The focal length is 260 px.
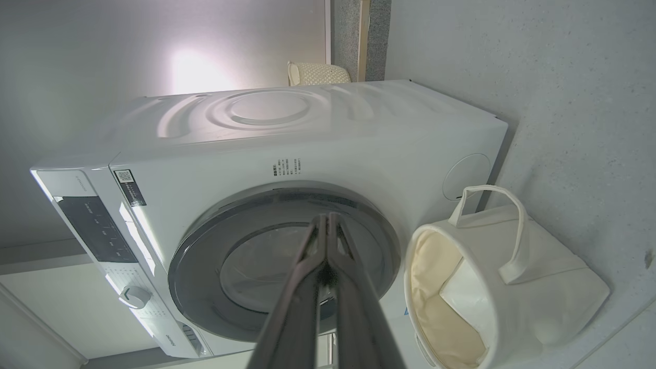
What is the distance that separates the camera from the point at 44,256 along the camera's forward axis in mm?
1108

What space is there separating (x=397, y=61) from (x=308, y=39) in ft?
1.640

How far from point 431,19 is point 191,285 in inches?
35.58

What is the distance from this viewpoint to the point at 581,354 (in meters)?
0.416

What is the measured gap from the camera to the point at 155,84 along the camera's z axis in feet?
3.677

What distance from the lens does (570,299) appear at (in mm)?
354

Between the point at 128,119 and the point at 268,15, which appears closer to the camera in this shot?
the point at 128,119

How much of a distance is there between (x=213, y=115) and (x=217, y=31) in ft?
2.709

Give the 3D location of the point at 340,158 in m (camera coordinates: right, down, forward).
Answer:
(0.022, -0.045, 0.449)

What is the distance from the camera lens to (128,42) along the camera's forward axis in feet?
3.349

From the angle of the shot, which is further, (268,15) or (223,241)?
(268,15)

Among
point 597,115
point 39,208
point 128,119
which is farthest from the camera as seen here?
point 39,208

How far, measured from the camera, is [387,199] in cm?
52.4

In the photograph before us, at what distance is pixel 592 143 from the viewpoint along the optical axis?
1.240 ft

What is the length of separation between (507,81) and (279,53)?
3.247 ft

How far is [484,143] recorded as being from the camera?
0.507 m

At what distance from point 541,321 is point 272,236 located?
17.57 inches

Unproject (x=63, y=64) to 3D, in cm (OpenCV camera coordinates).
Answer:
(-107.1, -49.0, 98.7)

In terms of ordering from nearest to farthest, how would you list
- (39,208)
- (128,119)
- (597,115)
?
(597,115), (128,119), (39,208)

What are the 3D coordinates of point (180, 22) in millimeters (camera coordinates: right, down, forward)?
(-609, -672, 1043)

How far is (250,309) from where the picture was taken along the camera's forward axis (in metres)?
0.626

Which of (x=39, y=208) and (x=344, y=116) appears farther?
(x=39, y=208)

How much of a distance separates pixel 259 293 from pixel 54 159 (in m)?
0.469
